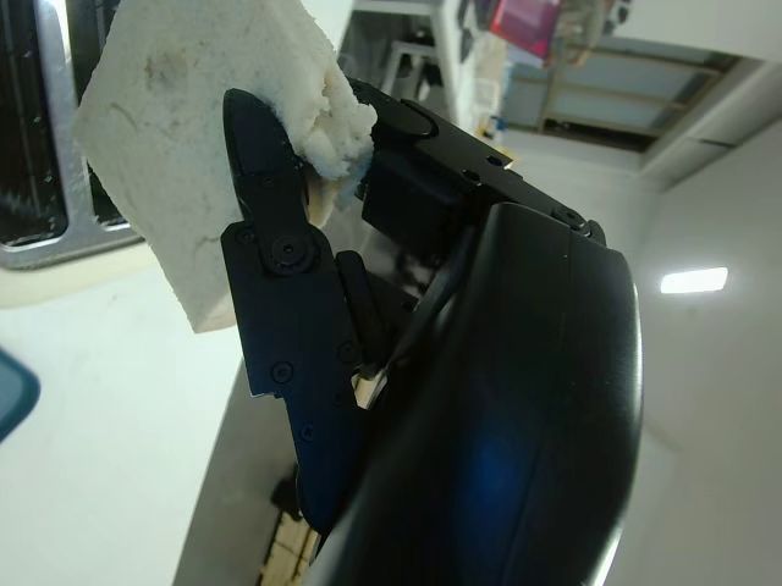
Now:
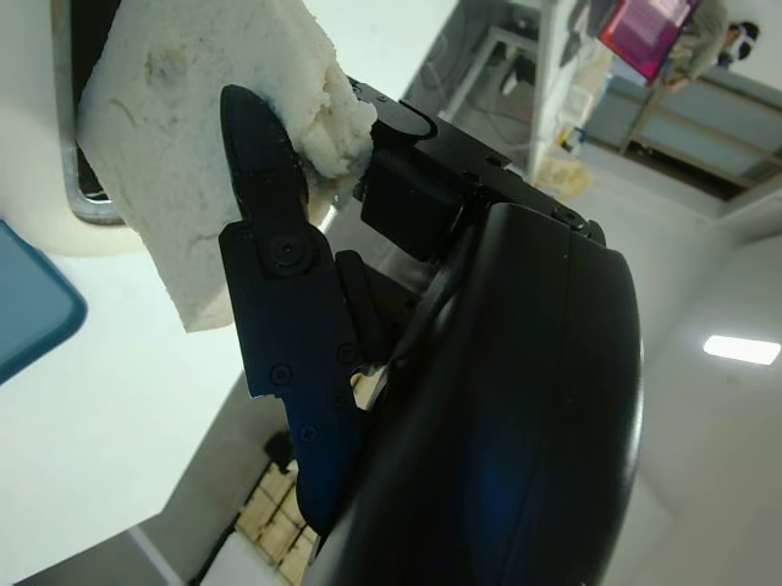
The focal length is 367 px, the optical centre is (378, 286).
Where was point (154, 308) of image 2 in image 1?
[113, 369]
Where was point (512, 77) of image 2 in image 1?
[424, 84]
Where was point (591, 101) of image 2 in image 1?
[499, 90]
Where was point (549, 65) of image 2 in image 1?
[450, 64]
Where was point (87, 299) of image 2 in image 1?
[38, 374]
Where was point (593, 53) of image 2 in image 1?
[488, 45]
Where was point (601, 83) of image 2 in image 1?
[503, 71]
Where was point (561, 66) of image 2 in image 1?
[462, 63]
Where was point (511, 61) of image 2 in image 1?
[419, 69]
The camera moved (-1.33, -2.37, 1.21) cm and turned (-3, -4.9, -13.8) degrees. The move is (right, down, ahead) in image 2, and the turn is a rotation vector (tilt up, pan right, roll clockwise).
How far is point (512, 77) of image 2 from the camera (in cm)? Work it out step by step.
Same point in image 1: (424, 84)
Lens distortion: small
Without the rotation = (424, 84) rotated by (3, 4.9, 13.8) degrees = (510, 76)
Parallax in x = 510 - 512 = -2 px, too small to triangulate
Depth: about 284.3 cm
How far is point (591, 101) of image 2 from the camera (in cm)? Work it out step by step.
Same point in image 1: (499, 90)
Lens distortion: small
Without the rotation = (499, 90) rotated by (3, 4.9, 13.8) degrees = (588, 98)
Parallax in x = 588 - 591 = -3 px, too small to triangulate
Depth: about 152.2 cm
